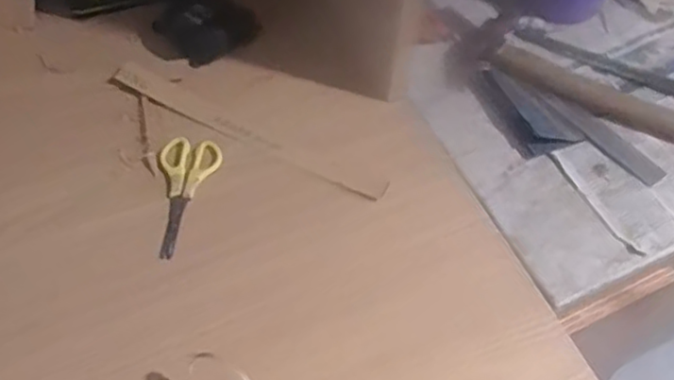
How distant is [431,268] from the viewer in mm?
599

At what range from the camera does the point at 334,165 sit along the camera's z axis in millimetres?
645

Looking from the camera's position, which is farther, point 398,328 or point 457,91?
point 457,91

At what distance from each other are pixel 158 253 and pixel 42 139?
0.18 meters

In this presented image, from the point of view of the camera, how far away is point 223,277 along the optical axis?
1.918ft

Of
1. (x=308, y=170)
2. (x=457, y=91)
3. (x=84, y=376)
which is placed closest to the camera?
(x=84, y=376)

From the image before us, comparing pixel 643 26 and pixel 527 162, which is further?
pixel 643 26

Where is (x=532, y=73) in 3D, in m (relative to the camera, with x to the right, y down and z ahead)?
(0.205, -0.122, 0.703)

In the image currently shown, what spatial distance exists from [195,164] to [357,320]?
0.21m

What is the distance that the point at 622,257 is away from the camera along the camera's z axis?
599 mm

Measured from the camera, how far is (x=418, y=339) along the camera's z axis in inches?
22.28

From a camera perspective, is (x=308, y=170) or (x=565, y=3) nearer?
(x=308, y=170)

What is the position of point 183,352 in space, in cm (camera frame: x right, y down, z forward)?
(-12.6, 13.3, 55.0)

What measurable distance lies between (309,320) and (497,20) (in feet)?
1.29

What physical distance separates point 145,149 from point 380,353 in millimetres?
295

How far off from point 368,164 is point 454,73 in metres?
0.15

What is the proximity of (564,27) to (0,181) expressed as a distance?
612mm

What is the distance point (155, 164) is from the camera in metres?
0.64

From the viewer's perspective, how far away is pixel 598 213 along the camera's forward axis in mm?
625

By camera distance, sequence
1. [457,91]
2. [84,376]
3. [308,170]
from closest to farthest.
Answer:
1. [84,376]
2. [308,170]
3. [457,91]

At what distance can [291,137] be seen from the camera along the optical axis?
667 mm

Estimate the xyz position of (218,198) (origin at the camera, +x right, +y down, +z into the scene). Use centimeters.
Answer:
(-11.1, 0.8, 62.9)

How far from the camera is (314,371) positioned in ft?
1.80
